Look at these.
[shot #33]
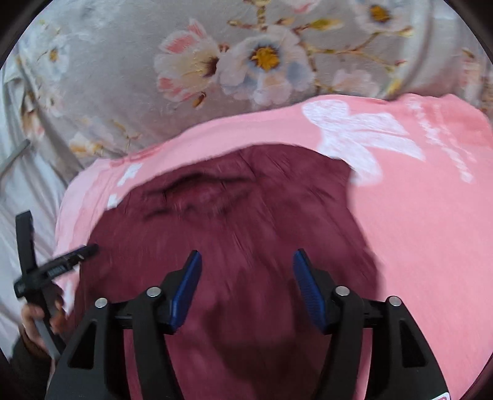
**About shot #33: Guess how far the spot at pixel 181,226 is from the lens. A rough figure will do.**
roughly 0.27 metres

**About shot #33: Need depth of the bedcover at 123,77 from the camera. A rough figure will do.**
roughly 0.32 metres

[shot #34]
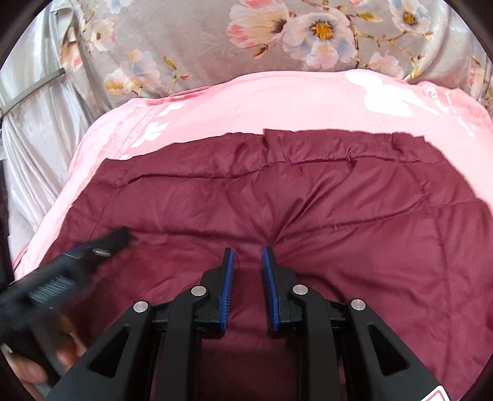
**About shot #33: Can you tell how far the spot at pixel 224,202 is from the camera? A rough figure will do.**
roughly 0.26 metres

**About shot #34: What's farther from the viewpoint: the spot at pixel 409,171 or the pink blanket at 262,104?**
the pink blanket at 262,104

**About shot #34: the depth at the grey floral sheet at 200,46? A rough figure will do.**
roughly 0.40 metres

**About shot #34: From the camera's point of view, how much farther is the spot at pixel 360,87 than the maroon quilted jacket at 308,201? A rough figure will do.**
roughly 0.22 metres

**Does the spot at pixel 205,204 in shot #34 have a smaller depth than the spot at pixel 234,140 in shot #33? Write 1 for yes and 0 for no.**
1

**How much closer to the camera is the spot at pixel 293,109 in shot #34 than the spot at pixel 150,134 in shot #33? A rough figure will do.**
0.19 metres

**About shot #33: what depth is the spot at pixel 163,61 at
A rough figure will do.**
roughly 0.30 metres

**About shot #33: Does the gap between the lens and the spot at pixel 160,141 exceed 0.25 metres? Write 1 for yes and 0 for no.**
1

